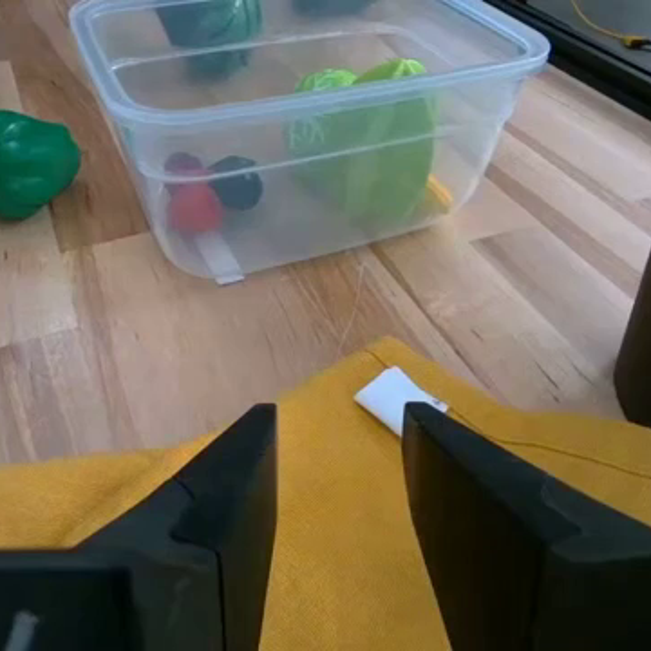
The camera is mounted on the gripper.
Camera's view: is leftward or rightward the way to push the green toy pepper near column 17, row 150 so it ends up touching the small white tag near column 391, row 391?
rightward
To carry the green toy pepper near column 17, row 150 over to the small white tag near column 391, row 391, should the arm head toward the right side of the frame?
yes
